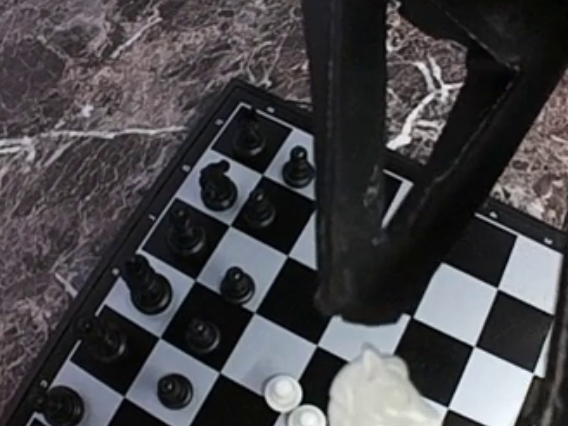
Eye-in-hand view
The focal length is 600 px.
How far do you reckon the surface at x=238, y=19 is from the surface at x=32, y=213? [centimeters] Roughly is fine. Format: JSON
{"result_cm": 17}
How far would I have to move to get from the surface at x=449, y=87 to the surface at x=149, y=165 in a straight line? [centimeters] Roughly is fine. Format: JSON
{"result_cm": 18}
Point to the white horse-headed chess knight. Format: JSON
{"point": [376, 418]}
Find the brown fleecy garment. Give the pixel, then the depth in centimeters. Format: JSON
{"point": null, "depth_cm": null}
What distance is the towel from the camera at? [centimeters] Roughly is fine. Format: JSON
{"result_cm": null}
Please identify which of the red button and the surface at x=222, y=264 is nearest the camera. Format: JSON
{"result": null}
